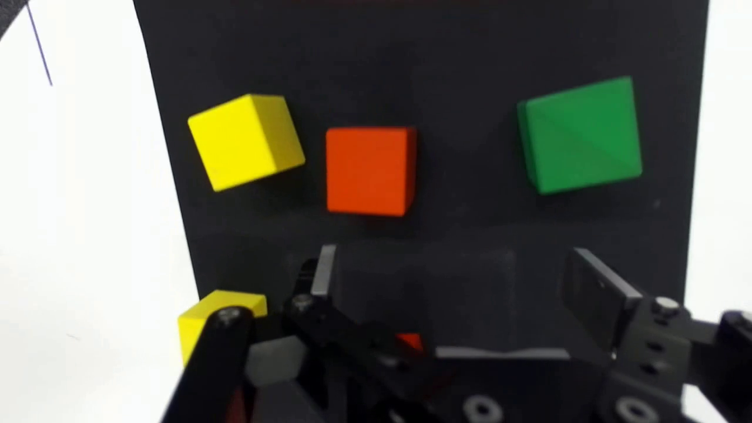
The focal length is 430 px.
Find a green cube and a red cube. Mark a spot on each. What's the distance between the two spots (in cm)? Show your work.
Green cube: at (582, 137), depth ≈ 22.2 cm
Red cube: at (366, 170), depth ≈ 25.5 cm
Difference in the image plane ≈ 11.3 cm
Depth difference = 25.5 - 22.2 = 3.3 cm
Straight-line distance = sqrt(difference in the image plane^2 + depth difference^2) = sqrt(11.3^2 + 3.3^2) = 11.8 cm
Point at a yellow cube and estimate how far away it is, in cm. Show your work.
Pixel: (234, 144)
Edge pixels: (200, 155), (292, 123)
Span in pixels = sqrt((292 - 200)^2 + (155 - 123)^2) = 97 px
Actual span ≈ 6.6 cm
Distance from the camera = focal length * actual span / span in pixels = 430 * 6.6 / 97 = 29.3 cm
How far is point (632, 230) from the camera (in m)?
0.279
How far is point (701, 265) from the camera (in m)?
0.276
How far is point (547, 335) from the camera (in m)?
0.309
